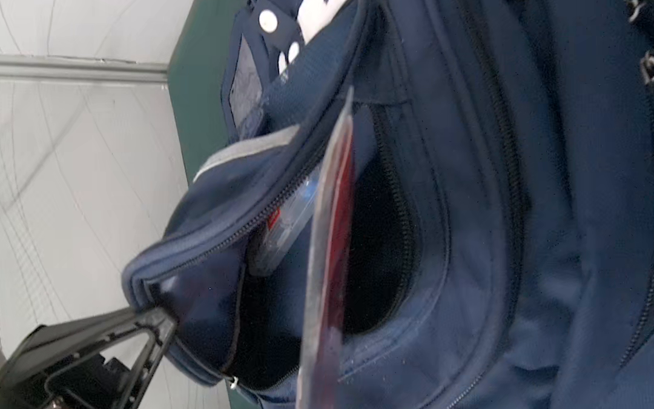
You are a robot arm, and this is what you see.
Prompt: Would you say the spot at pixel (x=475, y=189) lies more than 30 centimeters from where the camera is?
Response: No.

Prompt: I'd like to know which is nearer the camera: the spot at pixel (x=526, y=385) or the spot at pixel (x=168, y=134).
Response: The spot at pixel (x=526, y=385).

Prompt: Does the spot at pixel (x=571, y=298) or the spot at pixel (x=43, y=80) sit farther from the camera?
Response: The spot at pixel (x=43, y=80).

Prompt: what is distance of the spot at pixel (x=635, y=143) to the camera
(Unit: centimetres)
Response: About 14.9 centimeters.

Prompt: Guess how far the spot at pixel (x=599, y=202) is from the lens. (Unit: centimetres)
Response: About 14.6 centimeters.

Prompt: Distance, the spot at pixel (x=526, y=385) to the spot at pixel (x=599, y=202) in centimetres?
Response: About 7.1 centimeters.

